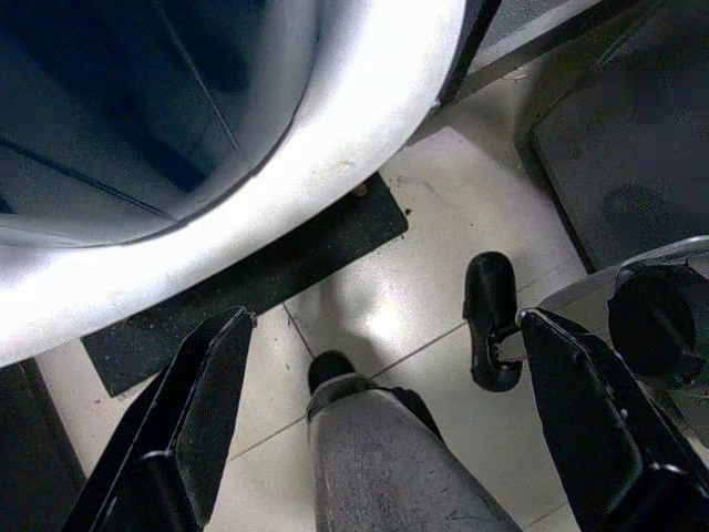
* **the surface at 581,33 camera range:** 0.678 m
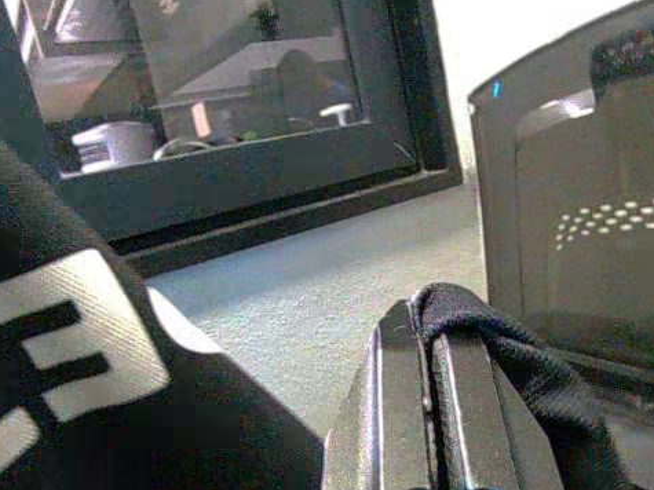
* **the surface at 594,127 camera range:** 0.448 m
